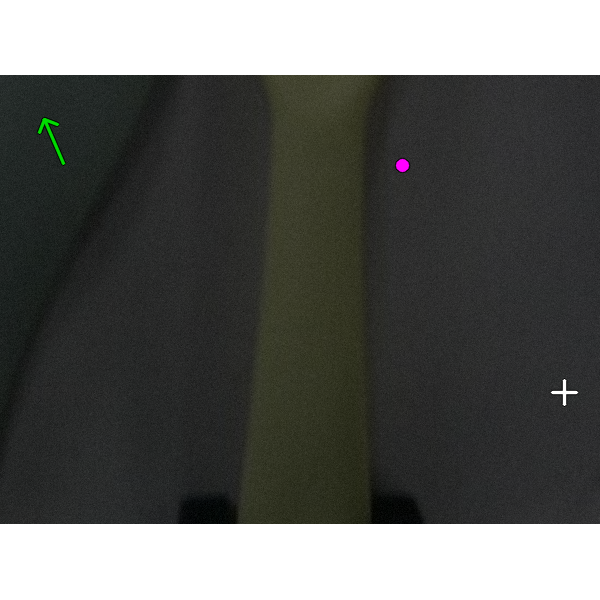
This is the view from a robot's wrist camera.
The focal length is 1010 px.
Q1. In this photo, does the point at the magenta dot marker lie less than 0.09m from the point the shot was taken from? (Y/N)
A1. N

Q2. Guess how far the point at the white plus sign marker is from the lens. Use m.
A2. 0.158m

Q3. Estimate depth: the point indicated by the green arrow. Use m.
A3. 0.131m

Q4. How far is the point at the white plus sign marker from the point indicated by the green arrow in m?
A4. 0.086m

